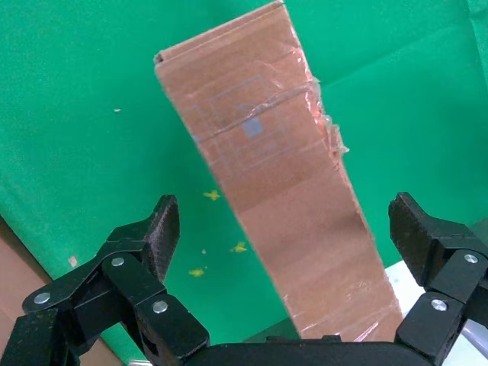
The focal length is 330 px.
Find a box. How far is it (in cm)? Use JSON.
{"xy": [241, 84], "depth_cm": 12.4}
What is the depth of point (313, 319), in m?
0.160
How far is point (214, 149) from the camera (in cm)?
13.0
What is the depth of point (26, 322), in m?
0.083
